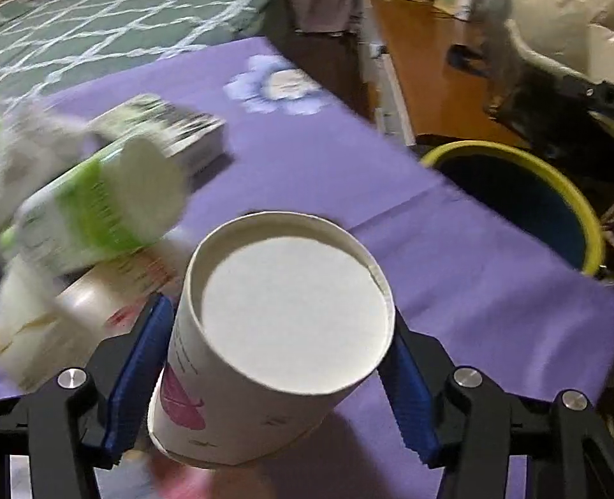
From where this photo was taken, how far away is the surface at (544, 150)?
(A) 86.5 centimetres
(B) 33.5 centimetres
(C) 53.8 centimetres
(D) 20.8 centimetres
(C) 53.8 centimetres
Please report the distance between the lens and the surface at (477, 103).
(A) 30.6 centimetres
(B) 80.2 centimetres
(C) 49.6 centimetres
(B) 80.2 centimetres
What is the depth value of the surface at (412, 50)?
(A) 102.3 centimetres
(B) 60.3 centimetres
(A) 102.3 centimetres
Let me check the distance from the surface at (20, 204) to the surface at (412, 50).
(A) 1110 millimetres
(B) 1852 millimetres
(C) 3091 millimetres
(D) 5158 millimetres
(A) 1110 millimetres
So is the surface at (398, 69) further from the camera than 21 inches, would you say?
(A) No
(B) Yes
(B) Yes
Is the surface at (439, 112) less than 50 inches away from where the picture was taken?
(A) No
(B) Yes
(B) Yes
